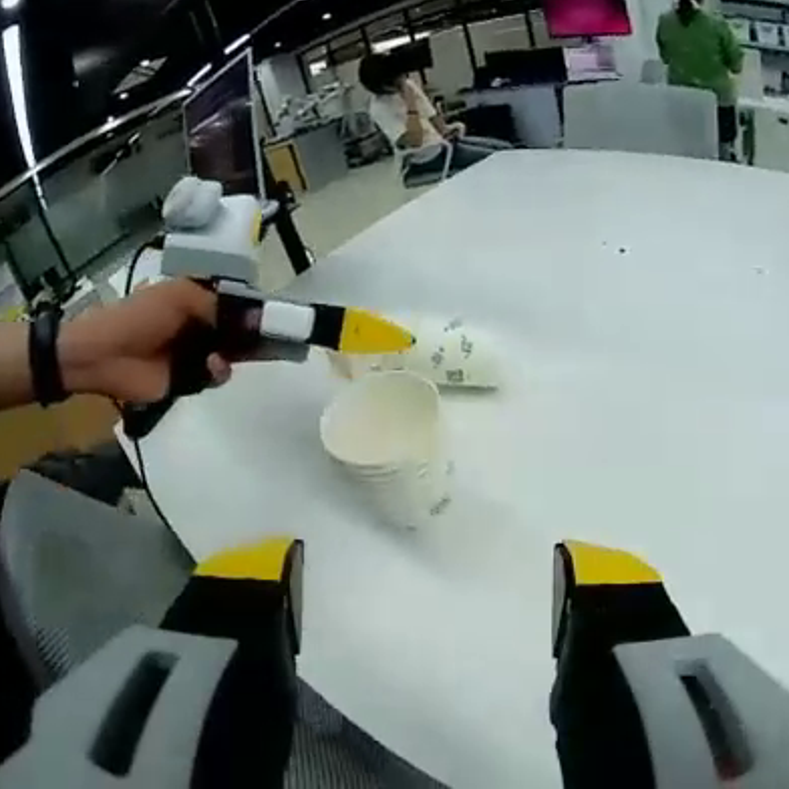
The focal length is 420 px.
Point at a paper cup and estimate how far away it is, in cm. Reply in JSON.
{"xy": [379, 427], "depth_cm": 26.8}
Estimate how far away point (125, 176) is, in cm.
431.7
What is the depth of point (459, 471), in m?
0.327
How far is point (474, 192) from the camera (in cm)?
90.0
